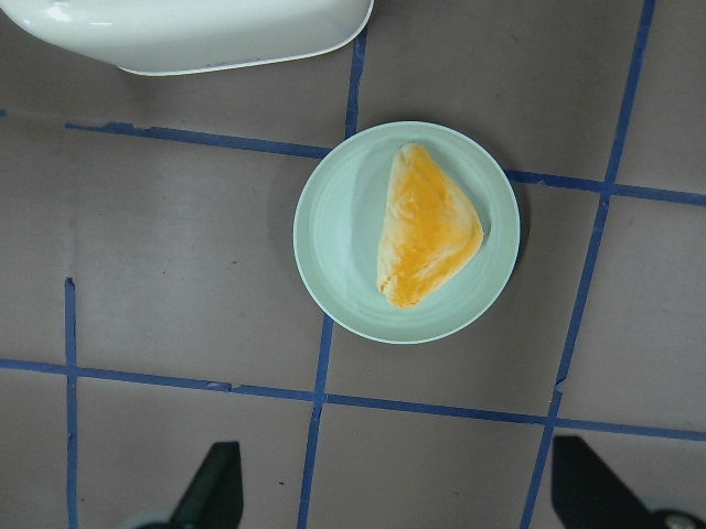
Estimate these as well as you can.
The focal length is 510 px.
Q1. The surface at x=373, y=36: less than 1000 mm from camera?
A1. yes

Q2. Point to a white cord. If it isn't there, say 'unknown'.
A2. unknown

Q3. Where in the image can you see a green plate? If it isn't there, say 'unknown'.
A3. x=330, y=276

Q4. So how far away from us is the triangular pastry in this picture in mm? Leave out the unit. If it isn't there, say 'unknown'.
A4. 422

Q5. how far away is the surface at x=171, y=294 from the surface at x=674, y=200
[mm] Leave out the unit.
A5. 474

